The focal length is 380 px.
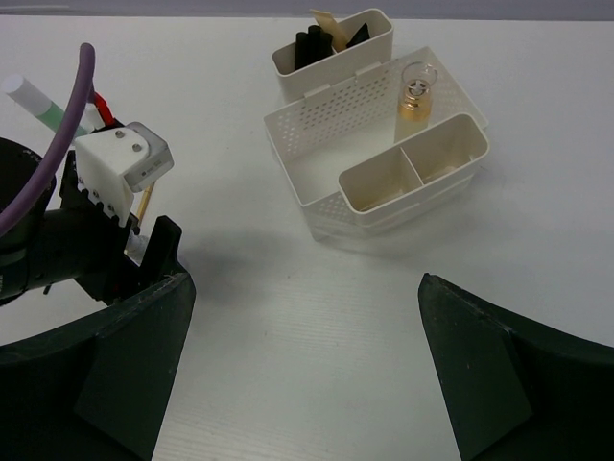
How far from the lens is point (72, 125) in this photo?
218 mm

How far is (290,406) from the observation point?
387mm

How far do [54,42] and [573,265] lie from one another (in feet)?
2.775

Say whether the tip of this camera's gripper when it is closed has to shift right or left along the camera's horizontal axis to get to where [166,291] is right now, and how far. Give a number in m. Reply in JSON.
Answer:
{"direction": "left", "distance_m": 0.045}

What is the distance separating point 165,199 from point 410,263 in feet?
1.057

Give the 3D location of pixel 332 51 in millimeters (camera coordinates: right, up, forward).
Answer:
(29, 182, 386)

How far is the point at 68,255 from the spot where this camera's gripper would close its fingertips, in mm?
216

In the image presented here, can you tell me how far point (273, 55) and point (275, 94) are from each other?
0.148 meters

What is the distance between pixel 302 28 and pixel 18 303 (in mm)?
550

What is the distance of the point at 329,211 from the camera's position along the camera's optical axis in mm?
362

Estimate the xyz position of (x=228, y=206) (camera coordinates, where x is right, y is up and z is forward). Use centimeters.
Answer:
(-9.6, 2.9, 48.3)

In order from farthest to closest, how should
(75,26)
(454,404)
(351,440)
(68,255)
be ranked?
(75,26) → (351,440) → (68,255) → (454,404)

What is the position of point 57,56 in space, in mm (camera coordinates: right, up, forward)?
(-421, 295, 637)

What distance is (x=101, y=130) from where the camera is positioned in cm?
27.1

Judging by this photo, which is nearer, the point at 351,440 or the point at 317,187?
the point at 351,440

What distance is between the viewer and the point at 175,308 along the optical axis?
129 millimetres

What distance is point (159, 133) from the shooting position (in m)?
0.543

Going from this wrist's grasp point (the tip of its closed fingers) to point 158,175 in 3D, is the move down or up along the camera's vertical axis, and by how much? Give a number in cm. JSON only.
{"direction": "up", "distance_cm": 6.0}

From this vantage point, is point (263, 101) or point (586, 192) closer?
point (586, 192)

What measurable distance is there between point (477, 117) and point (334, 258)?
20.9 centimetres

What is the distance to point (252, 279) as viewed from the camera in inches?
17.43

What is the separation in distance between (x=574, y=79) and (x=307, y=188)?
0.365m

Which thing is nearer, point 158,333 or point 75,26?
point 158,333

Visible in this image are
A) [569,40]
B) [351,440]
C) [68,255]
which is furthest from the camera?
[569,40]

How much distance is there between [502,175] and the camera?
44.2 cm

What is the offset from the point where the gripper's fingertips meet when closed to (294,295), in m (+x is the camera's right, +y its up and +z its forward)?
(-0.011, -0.054, 0.280)

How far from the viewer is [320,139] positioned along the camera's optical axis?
47.5 centimetres
